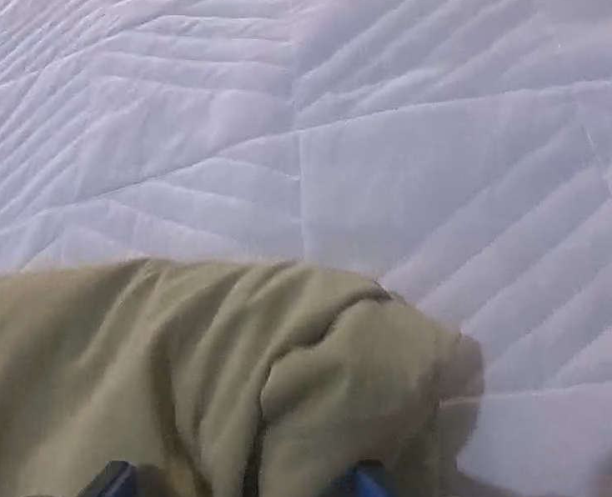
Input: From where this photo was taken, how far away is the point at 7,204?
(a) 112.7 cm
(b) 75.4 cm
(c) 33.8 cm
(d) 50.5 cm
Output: c
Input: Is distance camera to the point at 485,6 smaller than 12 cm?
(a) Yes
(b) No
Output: b
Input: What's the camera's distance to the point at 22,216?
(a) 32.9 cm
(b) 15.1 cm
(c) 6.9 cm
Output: a
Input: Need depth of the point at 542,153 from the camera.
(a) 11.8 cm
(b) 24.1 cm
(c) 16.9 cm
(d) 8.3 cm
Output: b
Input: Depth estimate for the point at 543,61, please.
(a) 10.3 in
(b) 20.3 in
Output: a
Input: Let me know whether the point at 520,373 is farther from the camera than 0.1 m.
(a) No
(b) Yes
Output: b
